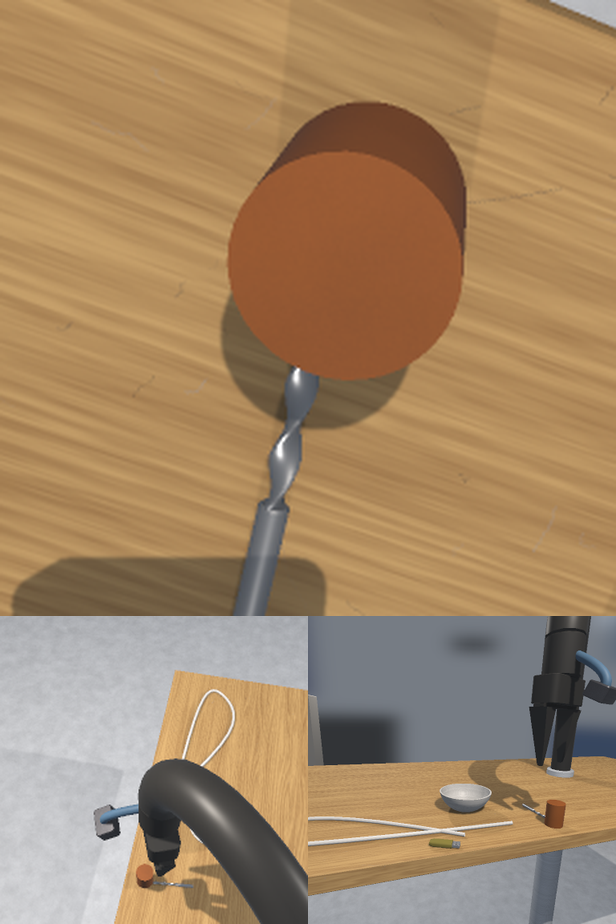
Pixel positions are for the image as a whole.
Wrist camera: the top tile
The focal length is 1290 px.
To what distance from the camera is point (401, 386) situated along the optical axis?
0.788 feet

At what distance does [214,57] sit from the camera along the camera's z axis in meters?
0.227

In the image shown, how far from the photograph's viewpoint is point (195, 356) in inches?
9.59

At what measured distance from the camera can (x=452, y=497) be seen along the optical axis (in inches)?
9.67

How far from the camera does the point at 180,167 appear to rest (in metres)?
0.233
